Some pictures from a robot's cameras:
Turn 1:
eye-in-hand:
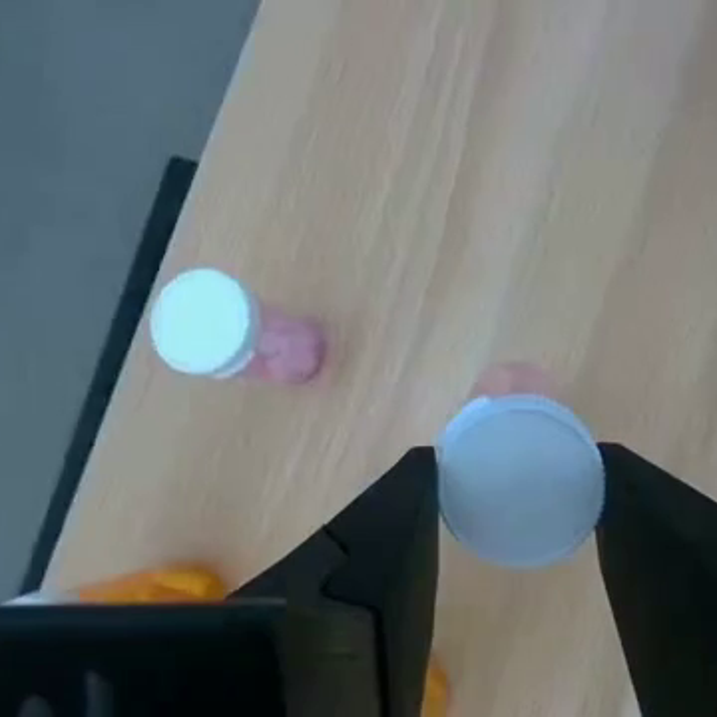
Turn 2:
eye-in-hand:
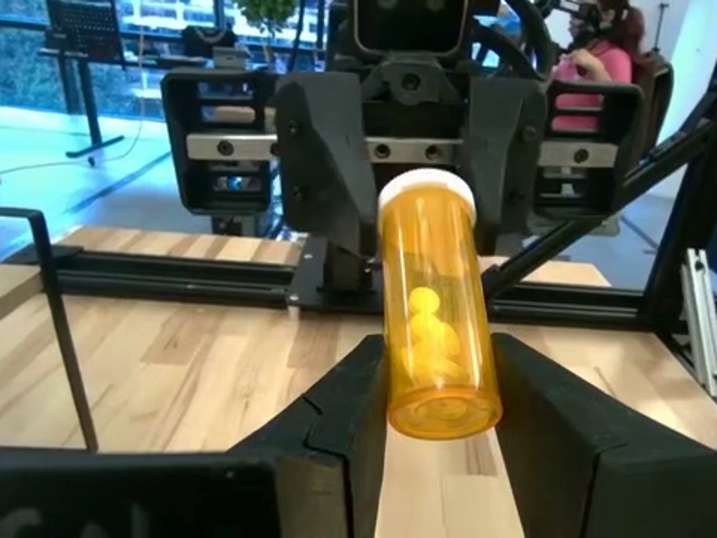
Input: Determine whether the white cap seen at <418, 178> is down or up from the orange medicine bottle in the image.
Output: up
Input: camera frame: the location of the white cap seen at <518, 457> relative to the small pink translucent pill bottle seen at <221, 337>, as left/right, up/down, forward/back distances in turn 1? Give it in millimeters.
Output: right by 65, then down by 20, then back by 59
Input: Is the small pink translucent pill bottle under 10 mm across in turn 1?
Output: no
